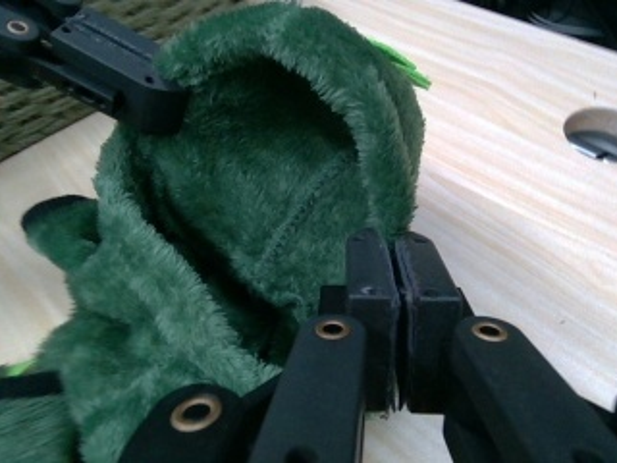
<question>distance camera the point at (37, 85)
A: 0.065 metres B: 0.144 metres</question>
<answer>B</answer>
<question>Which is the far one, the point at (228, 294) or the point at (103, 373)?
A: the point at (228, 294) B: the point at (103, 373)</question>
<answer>A</answer>
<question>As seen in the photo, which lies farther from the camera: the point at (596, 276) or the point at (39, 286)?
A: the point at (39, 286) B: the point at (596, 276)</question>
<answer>A</answer>
